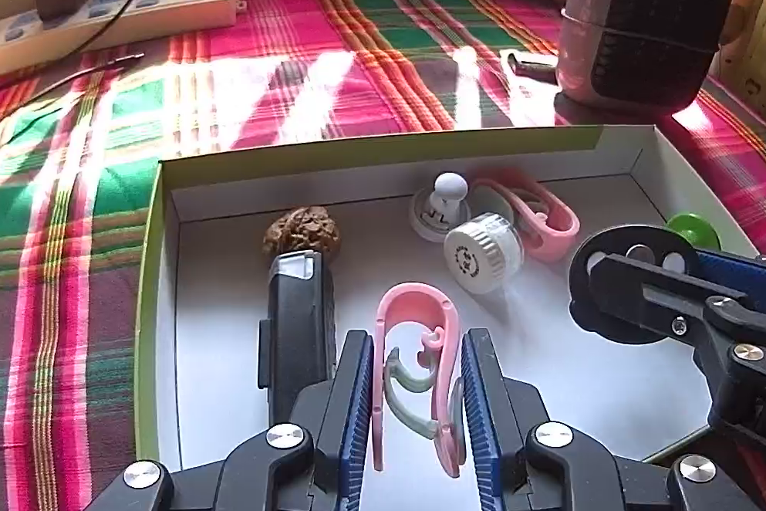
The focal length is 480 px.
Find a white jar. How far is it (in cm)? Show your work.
Pixel: (483, 255)
Endpoints: (466, 220), (503, 288)
Size in pixels = sqrt((503 - 466)^2 + (288 - 220)^2) = 77 px
Physical size ≈ 2.9 cm
Distance from the camera = focal length * physical size / size in pixels = 480 * 2.9 / 77 = 18.1 cm
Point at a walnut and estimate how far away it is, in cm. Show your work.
Pixel: (302, 231)
Endpoints: (265, 233), (339, 227)
Size in pixels = sqrt((339 - 265)^2 + (233 - 227)^2) = 74 px
Physical size ≈ 2.7 cm
Distance from the camera = focal length * physical size / size in pixels = 480 * 2.7 / 74 = 17.5 cm
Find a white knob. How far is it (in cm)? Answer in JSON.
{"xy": [444, 197], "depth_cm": 18.1}
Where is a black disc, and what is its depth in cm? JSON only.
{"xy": [616, 240], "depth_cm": 15.2}
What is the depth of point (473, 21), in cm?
38.7
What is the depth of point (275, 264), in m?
0.153
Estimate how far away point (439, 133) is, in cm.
19.7
